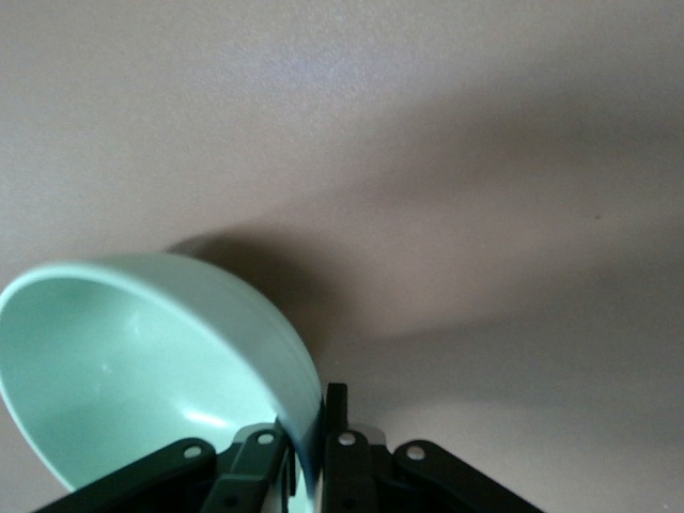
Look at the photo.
camera-to-pixel (221, 419) distance: 20.0 centimetres
pixel (621, 422) z distance from camera: 15.9 centimetres
camera depth of pixel (546, 35): 12.2 centimetres
dist pixel (221, 419) to pixel (621, 422): 17.3 centimetres
